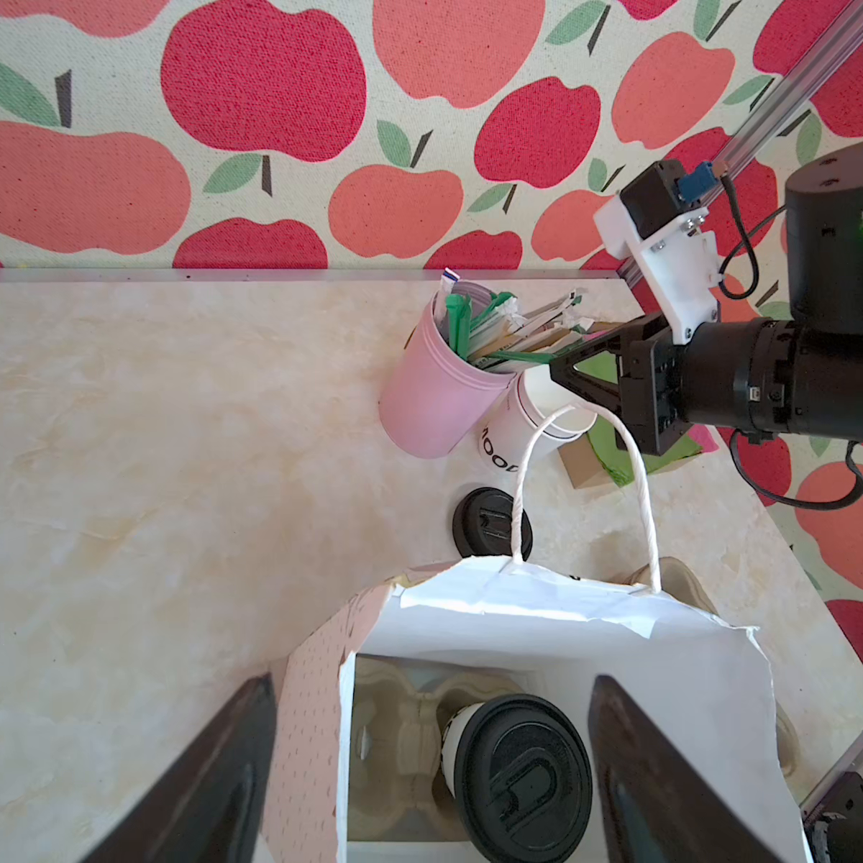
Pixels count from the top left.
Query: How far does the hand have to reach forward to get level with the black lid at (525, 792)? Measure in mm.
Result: approximately 102 mm
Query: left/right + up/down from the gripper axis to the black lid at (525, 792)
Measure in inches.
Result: right: 2.3 in, down: 8.9 in
